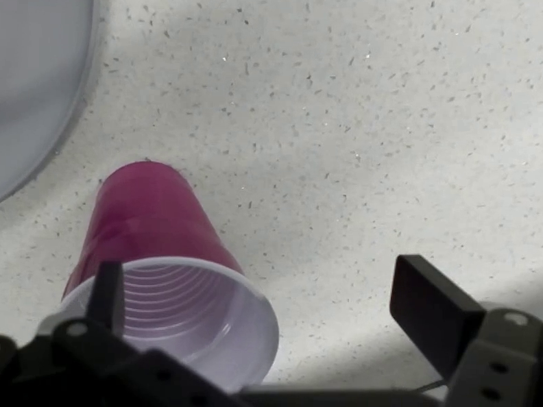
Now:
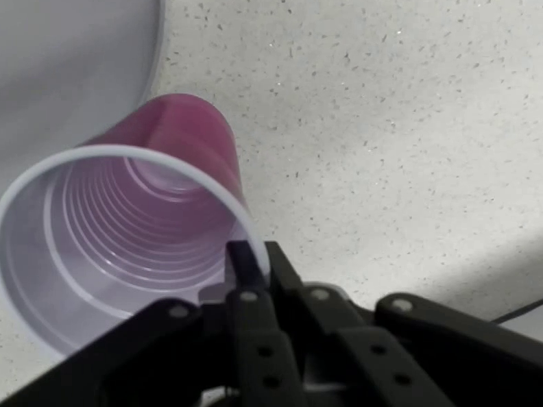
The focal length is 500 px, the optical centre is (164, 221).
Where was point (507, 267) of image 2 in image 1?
hidden
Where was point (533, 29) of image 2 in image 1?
[514, 64]
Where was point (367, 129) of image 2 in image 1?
[329, 160]
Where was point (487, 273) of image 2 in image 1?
hidden
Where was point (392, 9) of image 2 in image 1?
[361, 30]
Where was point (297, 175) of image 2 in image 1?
[250, 205]
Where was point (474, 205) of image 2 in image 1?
[442, 251]
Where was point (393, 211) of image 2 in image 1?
[355, 252]
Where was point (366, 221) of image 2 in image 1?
[325, 261]
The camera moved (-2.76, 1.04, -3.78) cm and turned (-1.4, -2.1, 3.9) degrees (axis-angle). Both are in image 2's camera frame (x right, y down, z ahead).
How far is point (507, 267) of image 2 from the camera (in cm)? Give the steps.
In image 1: hidden, so can't triangulate
Depth by eye ≈ 40.7 cm
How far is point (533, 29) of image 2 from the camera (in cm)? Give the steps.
In image 1: (514, 64)
Lens distortion: small
With the camera's turn undone = (514, 64) rotated by (1.4, 2.1, -3.9) degrees = (533, 21)
Disparity in y = 21 - 29 = -8 px, too small to triangulate
Depth by eye ≈ 30.0 cm
